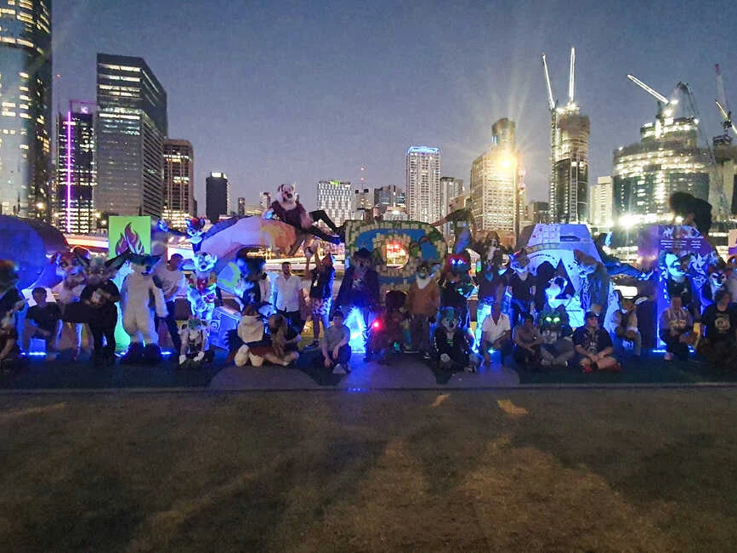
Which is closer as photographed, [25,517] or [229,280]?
[25,517]

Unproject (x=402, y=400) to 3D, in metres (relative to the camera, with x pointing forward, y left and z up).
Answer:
(6.52, -0.42, -1.52)

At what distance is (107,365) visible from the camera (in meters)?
7.99

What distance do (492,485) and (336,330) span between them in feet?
14.5

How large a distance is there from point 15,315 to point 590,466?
26.2ft

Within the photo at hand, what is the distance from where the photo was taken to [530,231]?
34.5ft

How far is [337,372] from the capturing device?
781 centimetres

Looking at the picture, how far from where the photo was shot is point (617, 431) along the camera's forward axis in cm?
529

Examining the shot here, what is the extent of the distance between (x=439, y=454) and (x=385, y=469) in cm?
58

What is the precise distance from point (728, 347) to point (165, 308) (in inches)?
343

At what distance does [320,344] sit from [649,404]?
16.2 feet

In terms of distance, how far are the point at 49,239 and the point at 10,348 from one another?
476 centimetres

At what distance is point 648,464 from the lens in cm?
443

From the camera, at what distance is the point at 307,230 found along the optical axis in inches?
409

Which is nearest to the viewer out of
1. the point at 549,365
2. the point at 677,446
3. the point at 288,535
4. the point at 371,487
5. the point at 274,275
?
the point at 288,535

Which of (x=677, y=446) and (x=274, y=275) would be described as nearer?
(x=677, y=446)

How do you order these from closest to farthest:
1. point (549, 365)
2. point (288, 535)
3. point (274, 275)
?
point (288, 535) < point (549, 365) < point (274, 275)

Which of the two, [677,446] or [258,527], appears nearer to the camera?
[258,527]

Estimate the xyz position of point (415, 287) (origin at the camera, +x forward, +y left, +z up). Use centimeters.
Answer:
(894, -80, -18)

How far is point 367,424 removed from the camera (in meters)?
5.51

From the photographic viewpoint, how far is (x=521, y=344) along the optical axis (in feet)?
26.5

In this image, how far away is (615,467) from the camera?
4.36 m

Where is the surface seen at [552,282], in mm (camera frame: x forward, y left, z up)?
(8972, -3127, -96)
